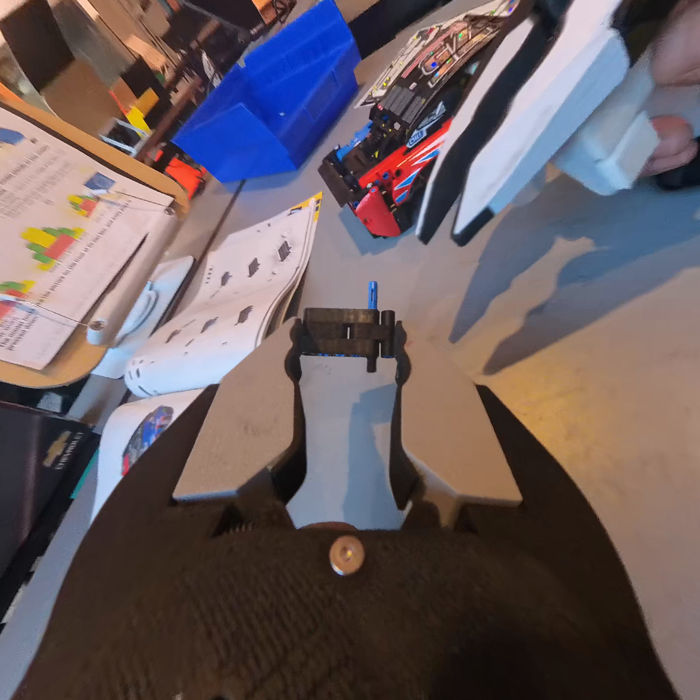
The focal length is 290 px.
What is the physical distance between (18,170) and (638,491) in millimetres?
624

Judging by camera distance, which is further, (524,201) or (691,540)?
(524,201)

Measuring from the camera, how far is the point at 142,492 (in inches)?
2.47

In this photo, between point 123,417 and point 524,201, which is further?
point 123,417

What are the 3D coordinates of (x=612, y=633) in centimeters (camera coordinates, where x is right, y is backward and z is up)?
(4.0, -4.5, -4.3)

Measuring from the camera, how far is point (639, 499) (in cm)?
11.5

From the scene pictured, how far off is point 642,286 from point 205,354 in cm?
30.0

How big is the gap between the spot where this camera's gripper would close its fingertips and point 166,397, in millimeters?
213

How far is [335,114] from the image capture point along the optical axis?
0.45 metres

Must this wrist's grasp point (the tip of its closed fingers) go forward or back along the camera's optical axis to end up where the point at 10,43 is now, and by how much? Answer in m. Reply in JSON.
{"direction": "forward", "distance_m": 0.949}

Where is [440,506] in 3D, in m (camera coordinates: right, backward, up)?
(0.020, -0.065, -0.035)

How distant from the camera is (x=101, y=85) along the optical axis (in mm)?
1468

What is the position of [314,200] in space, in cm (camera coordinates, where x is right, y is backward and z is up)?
(-4.5, -37.0, 18.8)

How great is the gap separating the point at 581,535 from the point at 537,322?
0.14 meters

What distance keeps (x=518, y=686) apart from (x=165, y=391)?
32.8cm

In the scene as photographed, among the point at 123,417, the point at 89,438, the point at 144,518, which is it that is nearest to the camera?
the point at 144,518

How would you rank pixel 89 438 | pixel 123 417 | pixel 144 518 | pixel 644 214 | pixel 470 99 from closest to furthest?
1. pixel 144 518
2. pixel 470 99
3. pixel 644 214
4. pixel 123 417
5. pixel 89 438

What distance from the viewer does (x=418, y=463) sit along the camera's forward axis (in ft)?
0.23

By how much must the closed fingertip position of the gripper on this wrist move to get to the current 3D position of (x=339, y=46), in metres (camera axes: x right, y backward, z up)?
(-0.015, -0.291, 0.443)

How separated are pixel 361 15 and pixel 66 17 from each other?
7258mm

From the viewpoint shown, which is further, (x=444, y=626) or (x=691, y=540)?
(x=691, y=540)

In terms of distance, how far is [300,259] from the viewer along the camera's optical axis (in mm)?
320

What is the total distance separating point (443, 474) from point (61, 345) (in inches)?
16.51

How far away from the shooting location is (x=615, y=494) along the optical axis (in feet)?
0.39

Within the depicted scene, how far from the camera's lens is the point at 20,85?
4.44 meters

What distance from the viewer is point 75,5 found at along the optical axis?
4462mm

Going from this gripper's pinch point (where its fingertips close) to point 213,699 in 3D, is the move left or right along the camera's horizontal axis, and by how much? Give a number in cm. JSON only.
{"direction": "left", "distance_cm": 1.7}
